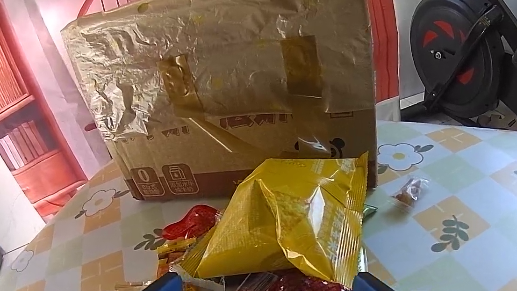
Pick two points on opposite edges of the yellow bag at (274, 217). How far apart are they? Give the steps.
Actual size ≈ 8.3 cm
Edge pixels: (271, 271), (278, 159)
Size in pixels = sqrt((278 - 271)^2 + (271 - 159)^2) = 112 px
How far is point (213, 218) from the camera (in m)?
0.36
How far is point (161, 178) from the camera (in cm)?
38.5
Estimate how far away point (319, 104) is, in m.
0.29
